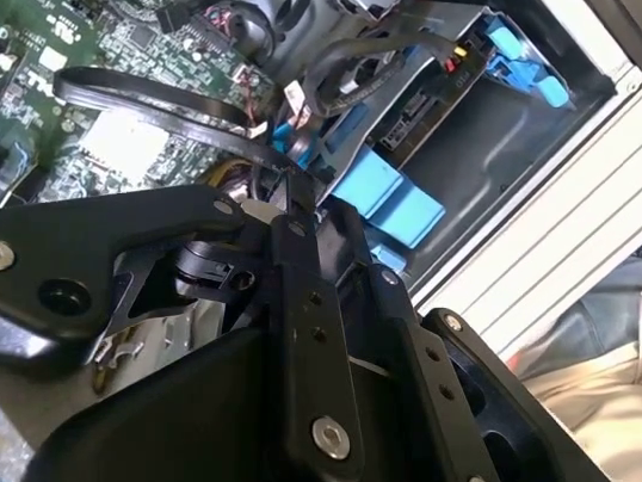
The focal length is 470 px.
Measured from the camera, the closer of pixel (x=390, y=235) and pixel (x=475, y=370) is pixel (x=475, y=370).
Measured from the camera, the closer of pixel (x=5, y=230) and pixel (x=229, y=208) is pixel (x=5, y=230).
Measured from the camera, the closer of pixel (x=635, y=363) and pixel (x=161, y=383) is pixel (x=161, y=383).
